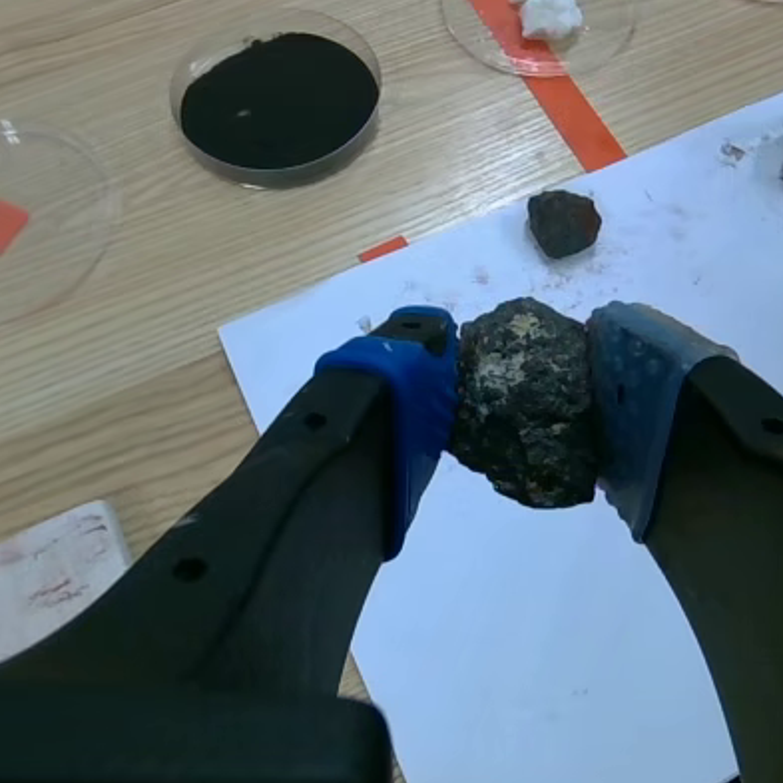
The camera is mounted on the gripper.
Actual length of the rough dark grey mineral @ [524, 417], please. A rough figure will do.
4 centimetres

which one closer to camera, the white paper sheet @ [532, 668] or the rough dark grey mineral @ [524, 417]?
the rough dark grey mineral

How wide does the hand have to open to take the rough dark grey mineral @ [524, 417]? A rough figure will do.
2 centimetres

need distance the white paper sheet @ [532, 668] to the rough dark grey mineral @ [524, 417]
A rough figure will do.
14 centimetres

